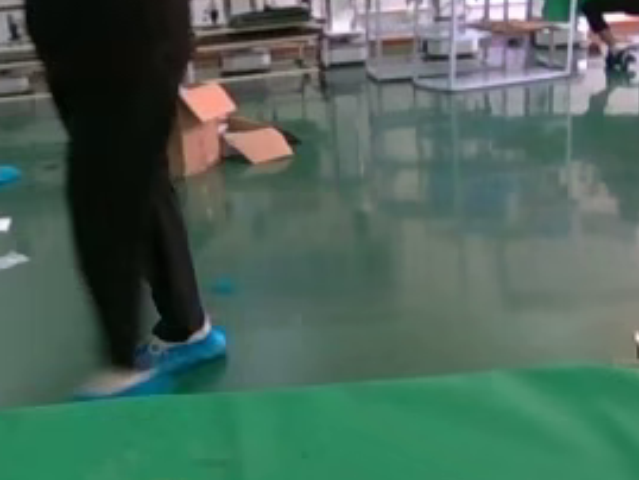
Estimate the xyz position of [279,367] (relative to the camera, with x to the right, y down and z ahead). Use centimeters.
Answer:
(-11.1, 33.2, 244.9)

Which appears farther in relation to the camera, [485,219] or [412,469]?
[485,219]

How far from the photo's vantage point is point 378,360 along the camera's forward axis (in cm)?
248.9

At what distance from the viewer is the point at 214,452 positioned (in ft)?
2.22

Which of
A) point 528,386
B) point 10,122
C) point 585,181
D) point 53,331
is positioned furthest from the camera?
point 10,122

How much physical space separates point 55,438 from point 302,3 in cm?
561.3

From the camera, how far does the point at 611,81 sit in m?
6.12

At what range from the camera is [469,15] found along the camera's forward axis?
6.06m

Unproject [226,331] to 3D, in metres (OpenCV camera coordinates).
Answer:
(-0.271, 0.264, 2.681)

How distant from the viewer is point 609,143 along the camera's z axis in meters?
4.64

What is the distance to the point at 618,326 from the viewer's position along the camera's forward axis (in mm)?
2696

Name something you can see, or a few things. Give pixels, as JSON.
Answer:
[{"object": "person", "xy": [105, 17]}]

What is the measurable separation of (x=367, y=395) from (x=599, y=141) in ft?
13.75

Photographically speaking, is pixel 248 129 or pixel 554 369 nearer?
pixel 554 369

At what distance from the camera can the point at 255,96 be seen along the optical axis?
608.9 cm

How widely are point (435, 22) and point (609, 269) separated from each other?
330.0cm

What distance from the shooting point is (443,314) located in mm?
2763

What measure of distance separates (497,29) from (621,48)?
803mm
